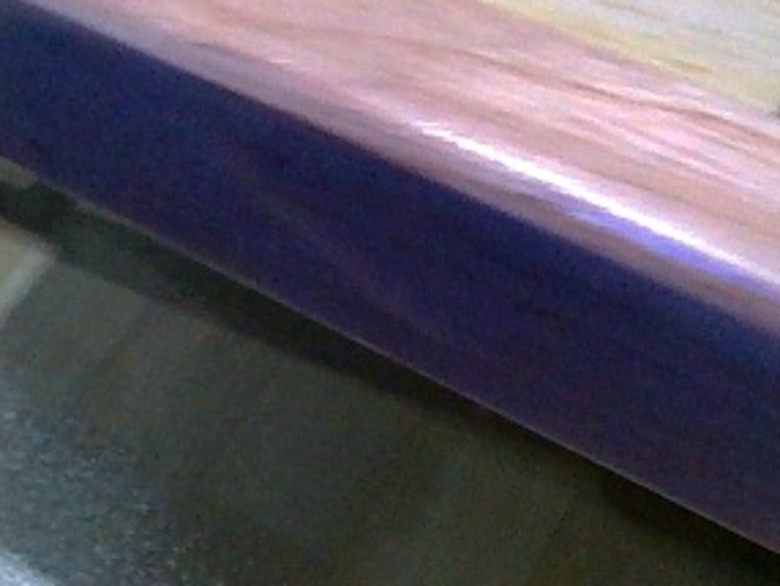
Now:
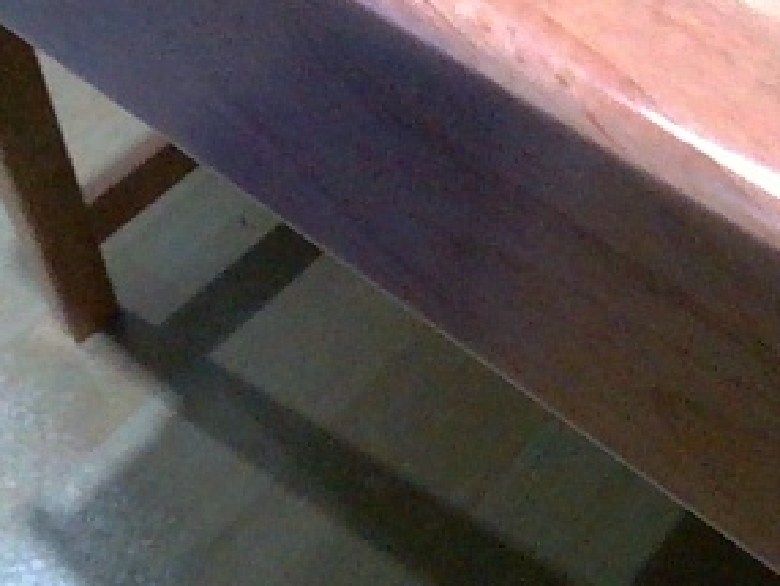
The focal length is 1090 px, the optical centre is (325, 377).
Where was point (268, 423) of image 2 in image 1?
[139, 252]
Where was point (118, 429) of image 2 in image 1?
[5, 282]
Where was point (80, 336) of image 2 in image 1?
out of view
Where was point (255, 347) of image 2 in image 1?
hidden
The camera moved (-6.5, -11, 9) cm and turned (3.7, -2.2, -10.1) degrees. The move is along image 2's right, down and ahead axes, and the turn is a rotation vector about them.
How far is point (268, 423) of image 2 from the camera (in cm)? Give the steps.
In image 1: (139, 252)
Lens distortion: small
Corrected for the turn = (139, 252) rotated by (-3.7, 2.2, 10.1) degrees = (201, 296)
Shift in y = 296 − 423 = -127 px
Pixels from centre = 296 − 377 = -81 px
Depth = (focal length × move down − pixels from centre × move ahead) ÷ shift = (1090 × (-11) − (-81) × 9) ÷ (-127) = (-11990 − (-729)) ÷ (-127) = -11261 ÷ (-127) = 88.7 cm
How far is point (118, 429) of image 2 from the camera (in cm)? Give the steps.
In image 1: (5, 282)
Lens distortion: small
Corrected for the turn = (5, 282) rotated by (-3.7, 2.2, 10.1) degrees = (66, 303)
Shift in y = 303 − 429 = -126 px
Pixels from centre = 303 − 377 = -74 px
Depth = (focal length × move down − pixels from centre × move ahead) ÷ shift = (1090 × (-11) − (-74) × 9) ÷ (-126) = (-11990 − (-666)) ÷ (-126) = -11324 ÷ (-126) = 89.9 cm
